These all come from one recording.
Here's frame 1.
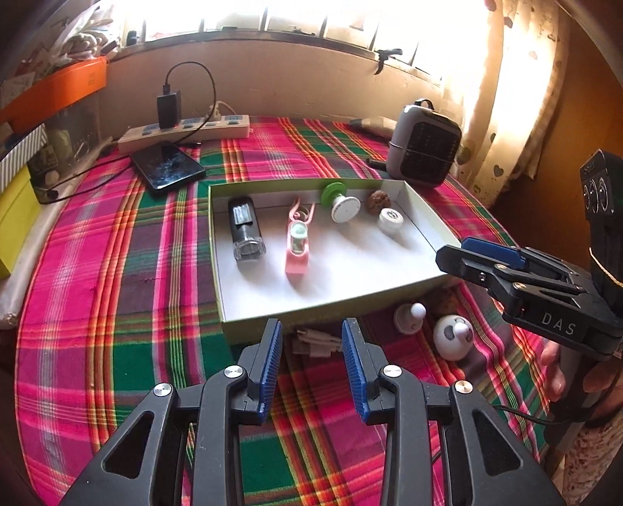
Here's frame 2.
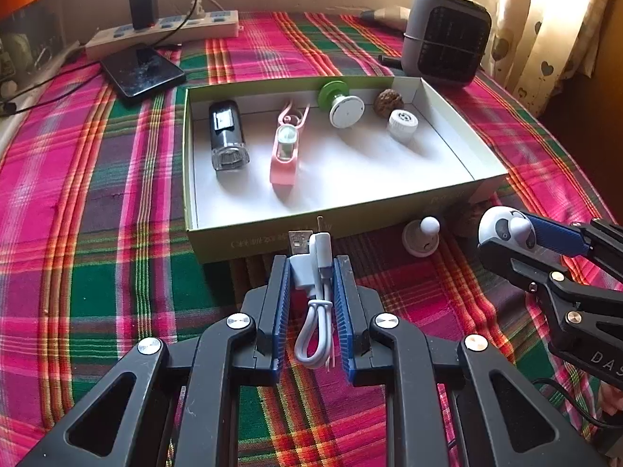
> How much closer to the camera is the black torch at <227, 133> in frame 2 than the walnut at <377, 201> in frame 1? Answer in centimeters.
5.6 centimetres
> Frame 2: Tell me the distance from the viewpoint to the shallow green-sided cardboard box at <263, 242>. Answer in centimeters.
approximately 16.0 centimetres
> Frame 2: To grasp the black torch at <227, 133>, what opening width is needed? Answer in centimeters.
approximately 2.5 centimetres
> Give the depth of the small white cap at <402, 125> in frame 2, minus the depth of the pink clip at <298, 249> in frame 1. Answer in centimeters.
5.3 centimetres
